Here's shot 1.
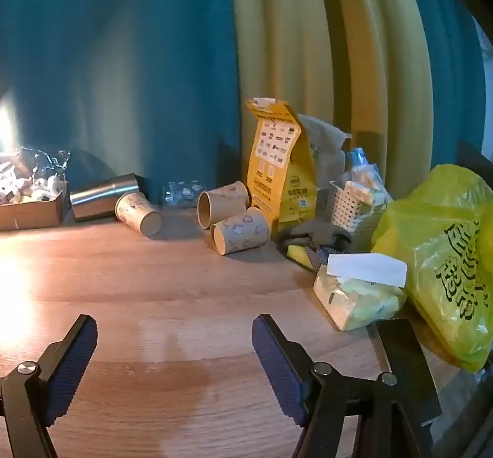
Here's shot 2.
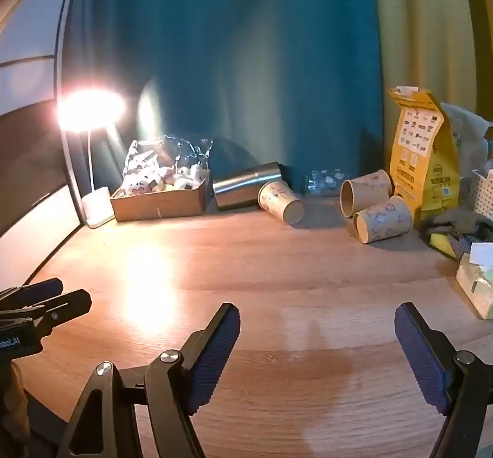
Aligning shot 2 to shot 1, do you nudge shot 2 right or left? left
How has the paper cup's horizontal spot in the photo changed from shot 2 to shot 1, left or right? left
